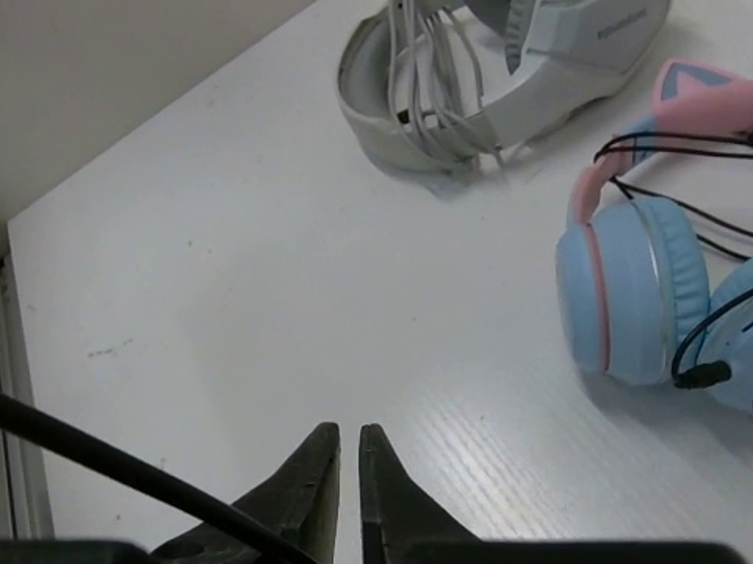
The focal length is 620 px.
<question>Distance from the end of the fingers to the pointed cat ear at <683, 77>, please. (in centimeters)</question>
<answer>roughly 32.1cm</answer>
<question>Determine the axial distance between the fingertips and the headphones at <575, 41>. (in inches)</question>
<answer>roughly 10.9in</answer>
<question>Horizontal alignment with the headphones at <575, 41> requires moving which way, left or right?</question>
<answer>right</answer>
